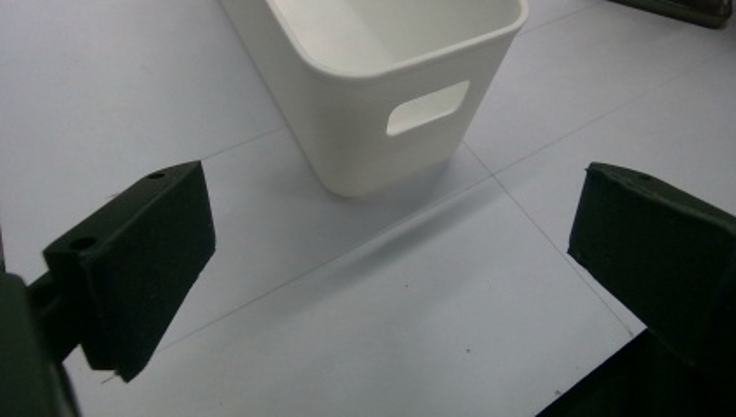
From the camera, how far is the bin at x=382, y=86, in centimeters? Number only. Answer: 13.2
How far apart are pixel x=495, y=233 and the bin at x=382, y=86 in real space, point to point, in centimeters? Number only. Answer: 11.2
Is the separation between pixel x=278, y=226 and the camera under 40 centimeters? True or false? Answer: true
